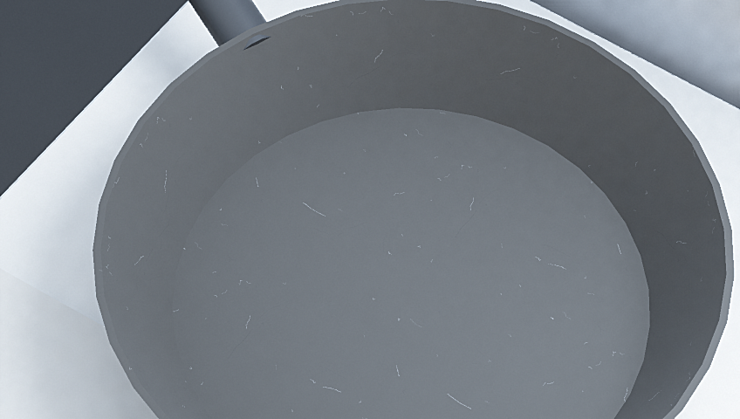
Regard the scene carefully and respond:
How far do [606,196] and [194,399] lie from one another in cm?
18.8

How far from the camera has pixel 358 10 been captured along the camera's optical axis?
91.6cm

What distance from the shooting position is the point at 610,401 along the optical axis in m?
0.86

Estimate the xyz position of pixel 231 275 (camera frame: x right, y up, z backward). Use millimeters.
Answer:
(-54, -26, -888)

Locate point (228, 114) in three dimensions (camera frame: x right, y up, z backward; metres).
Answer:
(-0.057, 0.038, -0.909)

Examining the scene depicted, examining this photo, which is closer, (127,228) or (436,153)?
(127,228)

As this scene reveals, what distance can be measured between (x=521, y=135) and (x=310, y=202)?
3.64 inches

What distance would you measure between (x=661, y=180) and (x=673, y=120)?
0.96 inches

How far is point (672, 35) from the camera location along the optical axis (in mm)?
944

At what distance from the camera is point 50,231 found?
0.91 metres

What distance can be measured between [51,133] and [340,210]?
99.9 cm

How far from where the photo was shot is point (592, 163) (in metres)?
0.91

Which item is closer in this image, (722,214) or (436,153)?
(722,214)

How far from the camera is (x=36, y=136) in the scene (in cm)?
186.9

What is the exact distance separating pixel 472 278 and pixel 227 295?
9.6 centimetres

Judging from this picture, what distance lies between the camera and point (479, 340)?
2.861 feet

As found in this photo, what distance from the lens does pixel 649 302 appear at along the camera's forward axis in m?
0.88

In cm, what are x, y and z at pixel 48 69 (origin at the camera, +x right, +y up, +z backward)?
(-27.1, 11.8, -190.9)

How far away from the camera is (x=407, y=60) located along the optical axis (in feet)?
3.04

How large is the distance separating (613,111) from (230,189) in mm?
157
